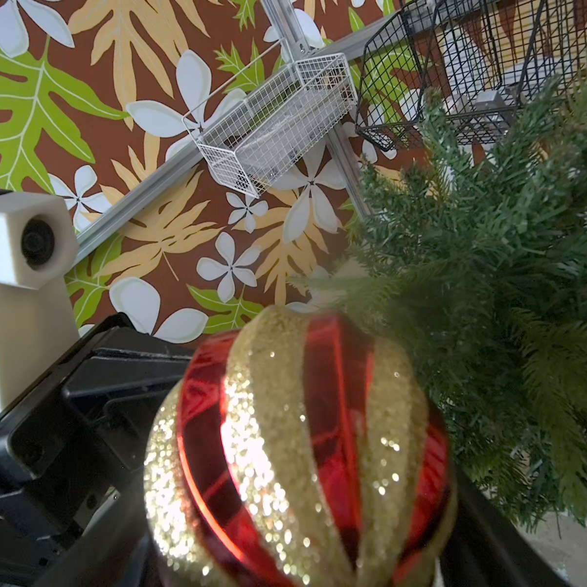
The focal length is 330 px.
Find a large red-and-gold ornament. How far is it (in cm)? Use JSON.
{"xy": [298, 475], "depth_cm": 5.8}
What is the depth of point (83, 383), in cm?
14.2
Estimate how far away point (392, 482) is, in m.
0.060
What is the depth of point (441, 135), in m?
0.203
